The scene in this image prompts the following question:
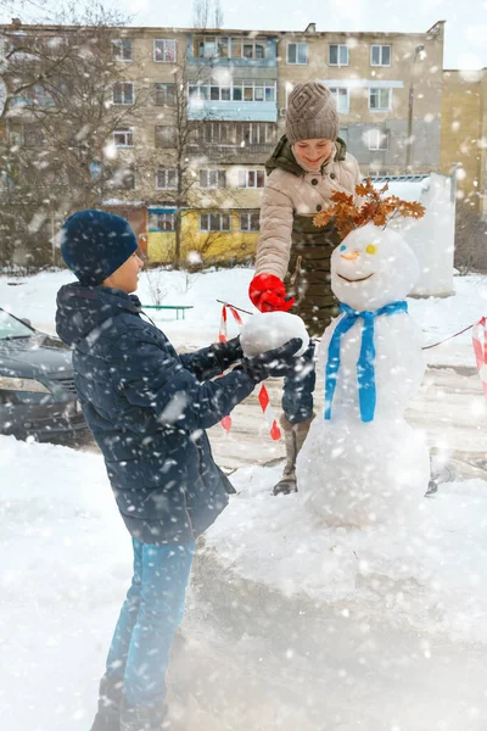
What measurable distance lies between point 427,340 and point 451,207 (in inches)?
274

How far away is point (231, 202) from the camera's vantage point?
32.1 metres

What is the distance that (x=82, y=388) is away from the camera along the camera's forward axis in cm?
219

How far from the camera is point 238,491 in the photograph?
345 centimetres

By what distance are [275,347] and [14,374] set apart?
4.54m

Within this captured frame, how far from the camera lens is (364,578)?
2.52 metres

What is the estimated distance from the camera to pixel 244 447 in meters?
6.25

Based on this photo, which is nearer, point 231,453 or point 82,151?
point 231,453

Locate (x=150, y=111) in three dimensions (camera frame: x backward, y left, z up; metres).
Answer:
(-33.53, 4.61, 12.57)

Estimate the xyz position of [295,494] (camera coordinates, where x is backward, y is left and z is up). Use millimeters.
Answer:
(-3105, -237, -589)

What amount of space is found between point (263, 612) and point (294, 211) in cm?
175

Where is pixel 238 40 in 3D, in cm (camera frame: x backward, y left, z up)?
(-3306, 27, 1584)

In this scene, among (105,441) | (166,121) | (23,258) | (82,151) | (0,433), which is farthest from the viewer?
(166,121)

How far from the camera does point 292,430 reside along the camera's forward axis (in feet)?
10.8

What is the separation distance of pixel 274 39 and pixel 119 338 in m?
35.0

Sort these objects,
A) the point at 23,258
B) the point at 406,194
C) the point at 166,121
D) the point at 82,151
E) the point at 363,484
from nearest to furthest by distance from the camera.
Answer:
the point at 363,484 < the point at 406,194 < the point at 82,151 < the point at 23,258 < the point at 166,121

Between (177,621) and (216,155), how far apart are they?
31534 mm

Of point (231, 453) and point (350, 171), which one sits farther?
point (231, 453)

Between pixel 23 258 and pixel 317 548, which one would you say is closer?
pixel 317 548

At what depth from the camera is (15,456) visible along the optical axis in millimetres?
5137

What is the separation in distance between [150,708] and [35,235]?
28.3 m

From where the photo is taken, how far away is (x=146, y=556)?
7.29ft

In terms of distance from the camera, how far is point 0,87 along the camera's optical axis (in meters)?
17.9
